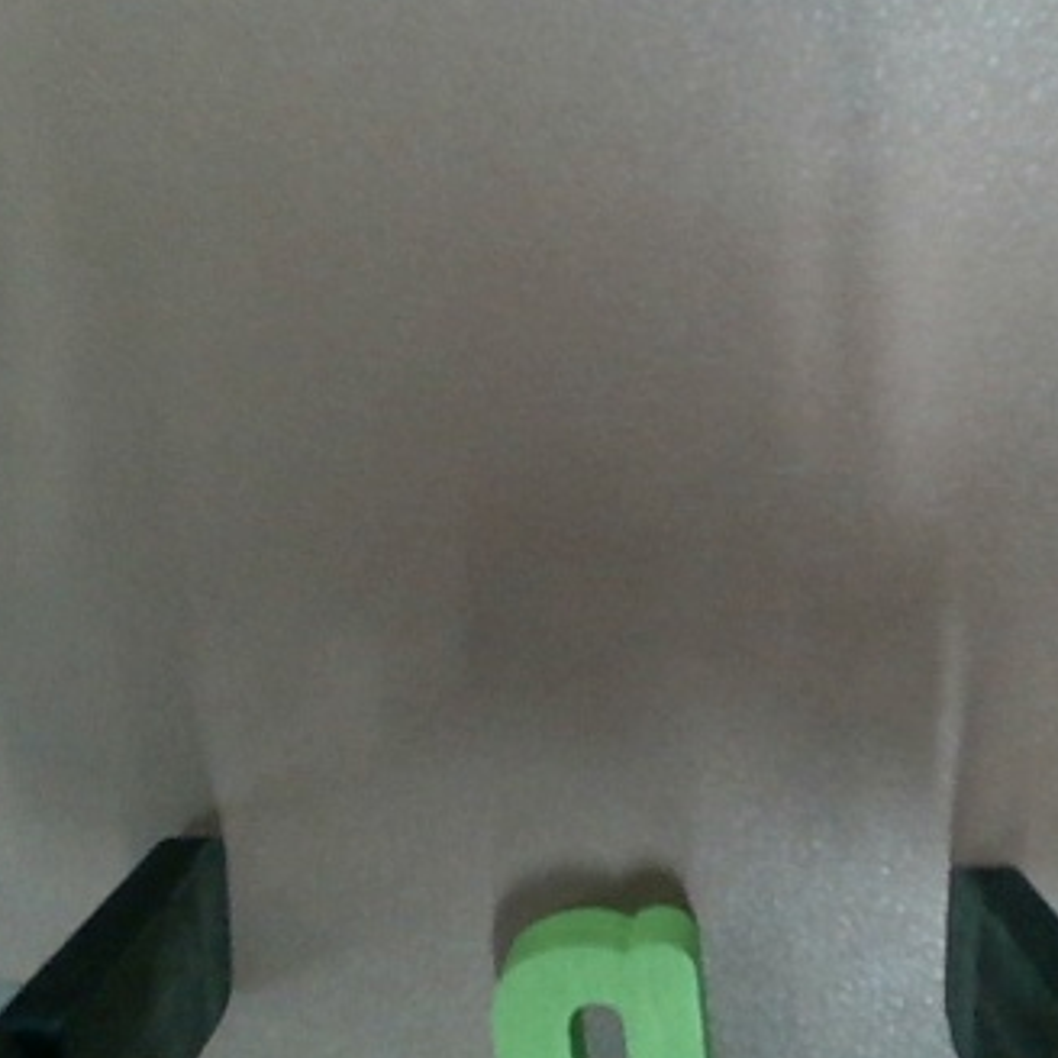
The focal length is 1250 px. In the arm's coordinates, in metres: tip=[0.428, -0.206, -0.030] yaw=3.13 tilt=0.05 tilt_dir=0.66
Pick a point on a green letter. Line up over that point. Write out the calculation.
Green letter: at (666, 1030)
Going straight down, the gripper lands at: (605, 909)
Gap right in the picture ~ 0.010 m
Gap up in the picture ~ 0.000 m
Picture right, in the arm's axes = (cos(yaw), sin(yaw)) = (cos(3.13), sin(3.13)) = (-1.000, 0.012)
Picture up, in the arm's axes = (-sin(yaw), cos(yaw)) = (-0.012, -1.000)
Move = gap right * picture right + gap up * picture up = 0.010 * (-1.000, 0.012) + 0.000 * (-0.012, -1.000) = (-0.010, 0.000) m
Target = tip + move = (0.428, -0.206) + (-0.010, 0.000) = (0.418, -0.206) m
Length of the move = sqrt((-0.010)**2 + 0.000**2) = 0.010 m
Already lined up (within 0.02 m)? 0.010 < 0.02, so yes
